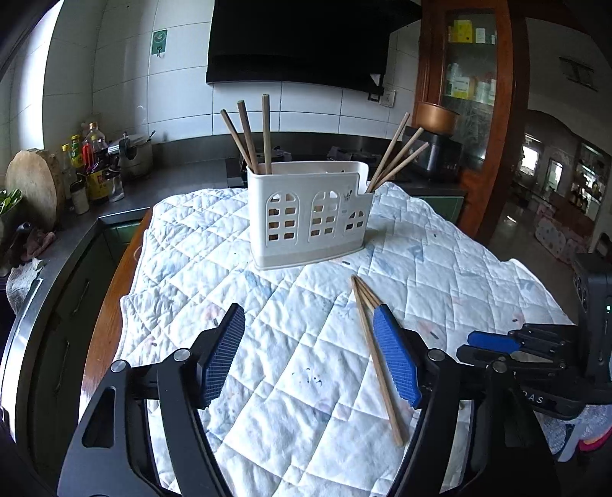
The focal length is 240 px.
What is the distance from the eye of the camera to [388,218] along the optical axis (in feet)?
1.739

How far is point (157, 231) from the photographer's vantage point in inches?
15.71

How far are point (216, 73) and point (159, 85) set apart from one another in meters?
0.286

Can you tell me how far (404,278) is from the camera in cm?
35.0

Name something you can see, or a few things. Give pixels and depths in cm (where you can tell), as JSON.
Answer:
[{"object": "white slotted utensil holder", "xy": [310, 214], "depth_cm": 32.1}, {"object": "wooden glass cabinet", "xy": [474, 96]}, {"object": "quilted cloth", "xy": [230, 249], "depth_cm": 38.2}, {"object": "dark counter", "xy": [126, 199], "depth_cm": 60.0}]

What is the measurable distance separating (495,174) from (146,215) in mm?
1376

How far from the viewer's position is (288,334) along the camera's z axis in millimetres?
254

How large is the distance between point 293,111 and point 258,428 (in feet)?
3.953

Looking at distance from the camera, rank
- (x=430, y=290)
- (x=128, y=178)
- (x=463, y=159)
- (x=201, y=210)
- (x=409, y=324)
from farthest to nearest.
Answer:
(x=463, y=159)
(x=128, y=178)
(x=201, y=210)
(x=430, y=290)
(x=409, y=324)

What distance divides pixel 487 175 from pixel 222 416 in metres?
1.294

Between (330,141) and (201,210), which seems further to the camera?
(330,141)

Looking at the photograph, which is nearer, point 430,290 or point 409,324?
point 409,324

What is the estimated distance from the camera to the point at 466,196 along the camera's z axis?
40.00 inches

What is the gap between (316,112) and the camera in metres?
1.068

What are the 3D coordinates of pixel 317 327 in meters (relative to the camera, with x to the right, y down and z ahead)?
(0.010, 0.093, 0.264)

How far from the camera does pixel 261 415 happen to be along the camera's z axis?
0.171 meters

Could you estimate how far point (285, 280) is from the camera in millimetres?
333

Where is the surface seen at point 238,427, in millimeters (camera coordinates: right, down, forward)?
(-63, 160, 157)
